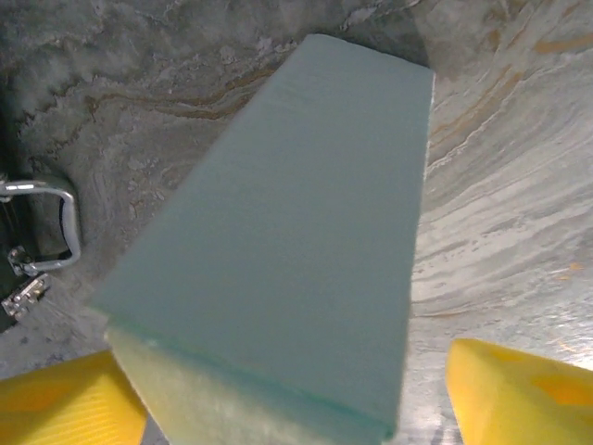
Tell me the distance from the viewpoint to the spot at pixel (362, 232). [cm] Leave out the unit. 6.2
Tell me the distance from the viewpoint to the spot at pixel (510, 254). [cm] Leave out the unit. 14.4
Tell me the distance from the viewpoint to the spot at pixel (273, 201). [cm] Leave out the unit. 6.3
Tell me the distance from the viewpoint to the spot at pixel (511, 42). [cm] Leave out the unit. 9.7
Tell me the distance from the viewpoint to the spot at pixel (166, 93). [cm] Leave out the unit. 14.9
